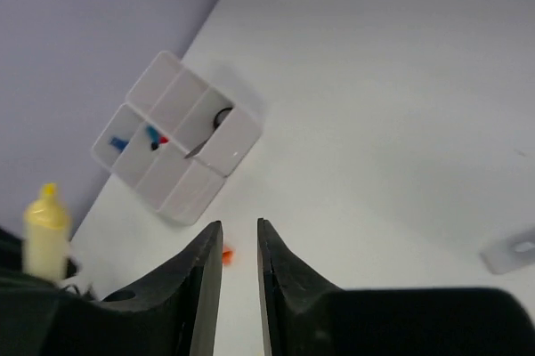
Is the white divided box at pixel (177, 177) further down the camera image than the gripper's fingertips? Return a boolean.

False

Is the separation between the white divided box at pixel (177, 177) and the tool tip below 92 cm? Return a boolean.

True

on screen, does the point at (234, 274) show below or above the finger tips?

Below

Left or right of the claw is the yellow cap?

left

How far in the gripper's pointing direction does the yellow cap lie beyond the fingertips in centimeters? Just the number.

3.1

